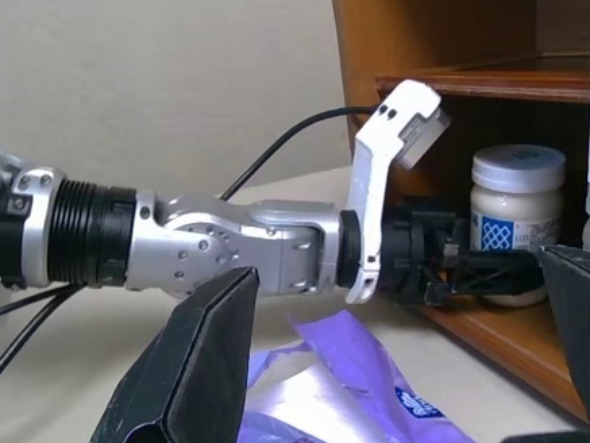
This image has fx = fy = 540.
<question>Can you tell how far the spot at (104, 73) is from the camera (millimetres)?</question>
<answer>Depth: 906 mm.</answer>
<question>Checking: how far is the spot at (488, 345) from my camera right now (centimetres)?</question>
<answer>Roughly 28.1 cm.</answer>
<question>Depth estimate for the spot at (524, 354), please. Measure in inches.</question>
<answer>Roughly 10.3 in from the viewpoint.</answer>
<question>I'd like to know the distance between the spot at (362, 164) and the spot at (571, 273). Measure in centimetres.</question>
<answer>Best guess: 19.9 cm.</answer>
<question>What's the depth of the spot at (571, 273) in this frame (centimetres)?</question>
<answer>About 9.1 cm from the camera.</answer>
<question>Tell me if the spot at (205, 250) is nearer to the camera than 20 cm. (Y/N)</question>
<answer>N</answer>
